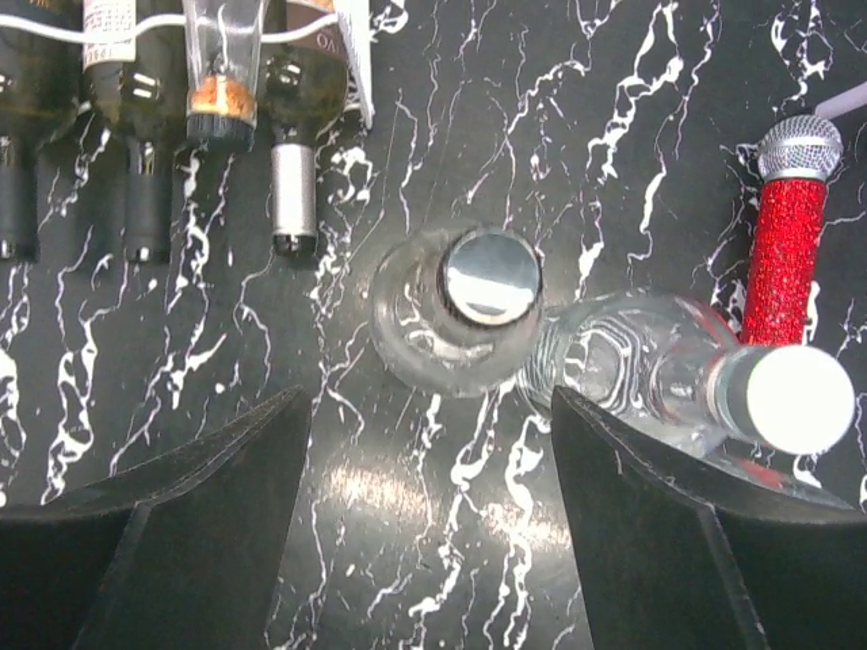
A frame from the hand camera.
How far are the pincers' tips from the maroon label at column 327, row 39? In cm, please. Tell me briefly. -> Approximately 27.3 centimeters.
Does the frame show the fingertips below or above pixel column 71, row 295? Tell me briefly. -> In the frame, the fingertips are below pixel column 71, row 295.
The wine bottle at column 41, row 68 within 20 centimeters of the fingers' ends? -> no
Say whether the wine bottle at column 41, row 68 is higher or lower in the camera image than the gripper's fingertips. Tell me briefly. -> In the camera image, the wine bottle at column 41, row 68 appears higher than the gripper's fingertips.
